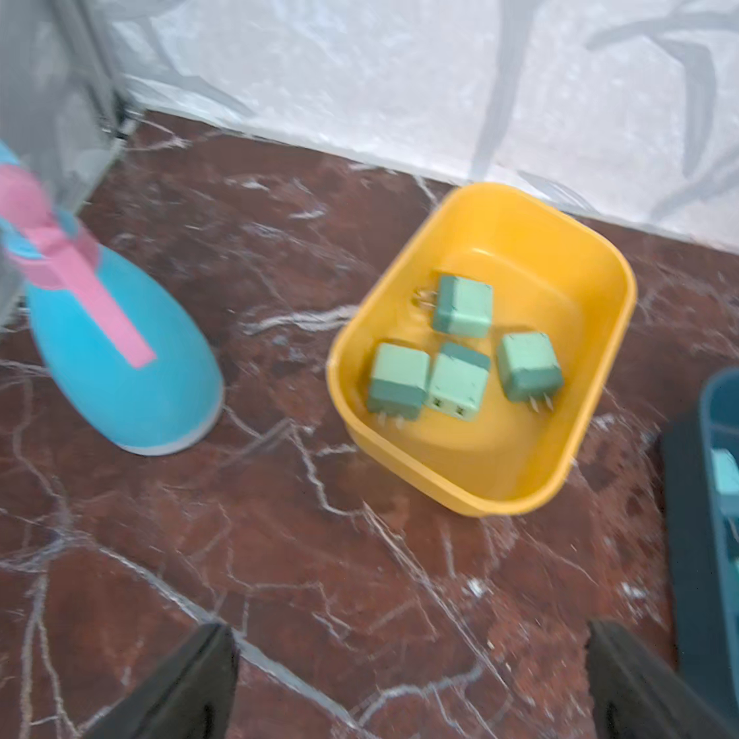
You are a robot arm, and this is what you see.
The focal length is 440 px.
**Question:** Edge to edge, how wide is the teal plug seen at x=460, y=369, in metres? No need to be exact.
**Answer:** about 0.04 metres

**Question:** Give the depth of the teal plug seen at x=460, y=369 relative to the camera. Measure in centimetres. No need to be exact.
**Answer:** about 33 centimetres

